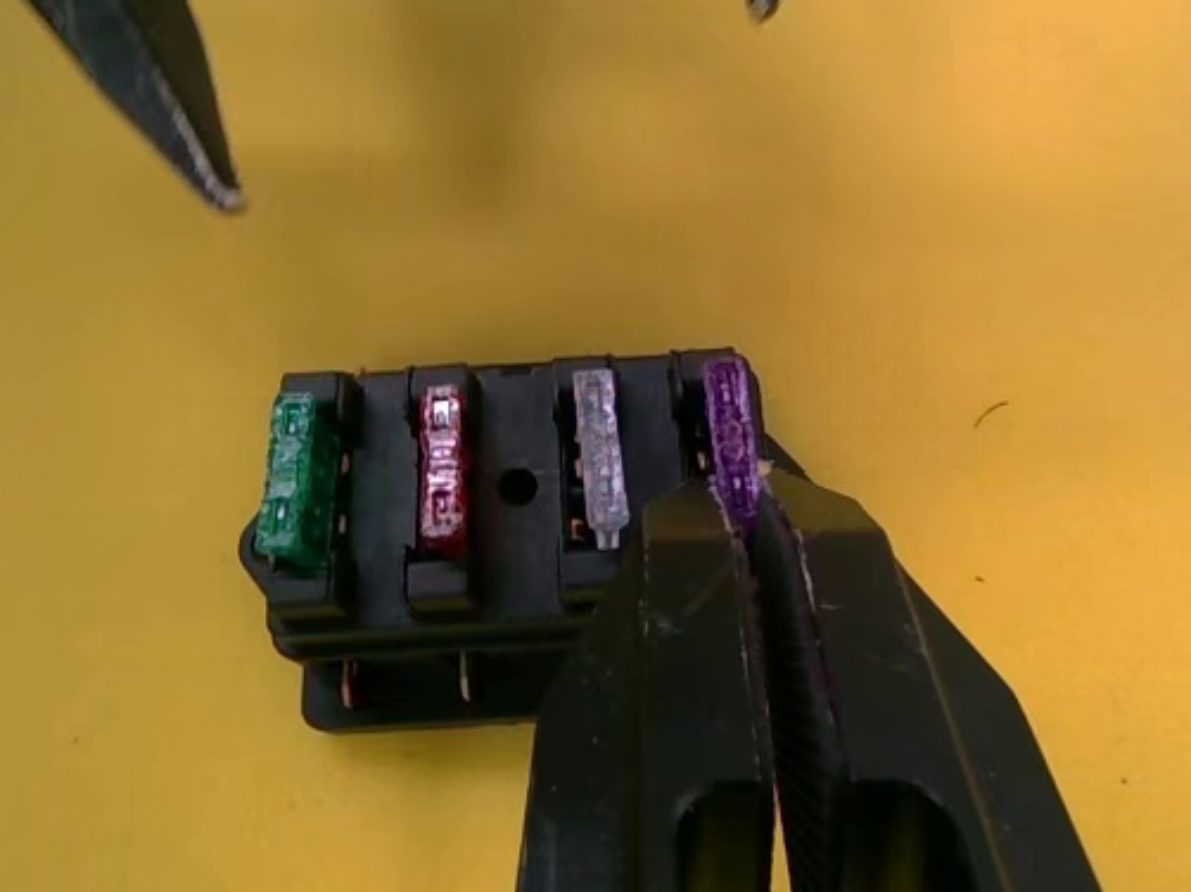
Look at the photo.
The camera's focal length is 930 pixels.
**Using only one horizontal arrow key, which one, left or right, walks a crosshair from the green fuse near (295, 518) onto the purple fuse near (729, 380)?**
right

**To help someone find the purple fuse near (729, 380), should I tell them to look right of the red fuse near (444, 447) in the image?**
yes

